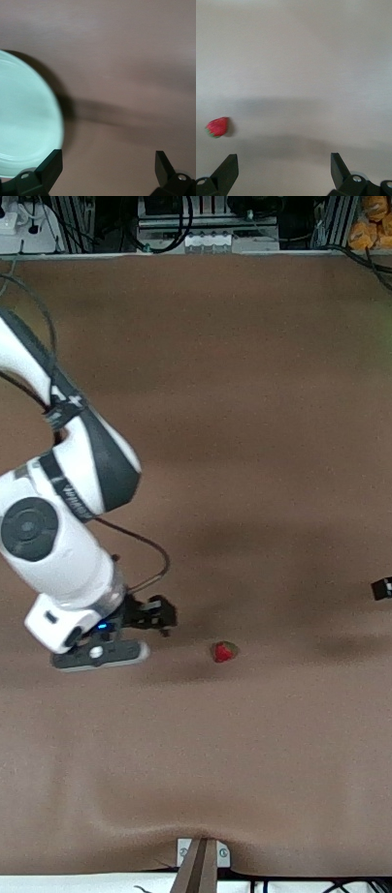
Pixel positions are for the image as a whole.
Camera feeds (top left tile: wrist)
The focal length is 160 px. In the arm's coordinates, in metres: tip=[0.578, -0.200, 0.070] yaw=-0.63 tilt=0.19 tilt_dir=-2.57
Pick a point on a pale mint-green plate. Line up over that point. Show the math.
Pale mint-green plate: at (16, 122)
Where the gripper would land: (115, 128)
Gap right in the image: about -0.153 m
Gap up in the image: about 0.008 m
Image right, in the arm's axes = (cos(yaw), sin(yaw)) = (cos(-0.63), sin(-0.63)) = (0.808, -0.589)
Image up, in the arm's axes = (-sin(yaw), cos(yaw)) = (0.589, 0.808)
Move = gap right * image right + gap up * image up = -0.153 * (0.808, -0.589) + 0.008 * (0.589, 0.808) = (-0.119, 0.097) m
Goal = tip + move = (0.578, -0.200) + (-0.119, 0.097) = (0.459, -0.103) m
Length of the move = sqrt((-0.119)^2 + 0.097^2) = 0.154 m
Lined up to begin with (within 0.02 m)? 0.154 >= 0.02, so no
